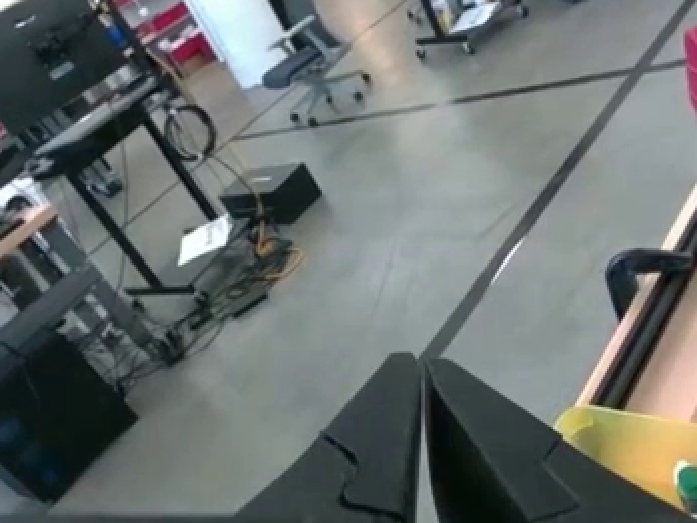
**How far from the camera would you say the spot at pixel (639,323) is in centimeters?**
59

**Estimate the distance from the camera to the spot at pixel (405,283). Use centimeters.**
250

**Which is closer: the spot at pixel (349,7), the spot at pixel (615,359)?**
spot at pixel (615,359)

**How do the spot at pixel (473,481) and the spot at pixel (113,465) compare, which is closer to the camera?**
spot at pixel (473,481)

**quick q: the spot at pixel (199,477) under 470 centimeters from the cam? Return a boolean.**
true

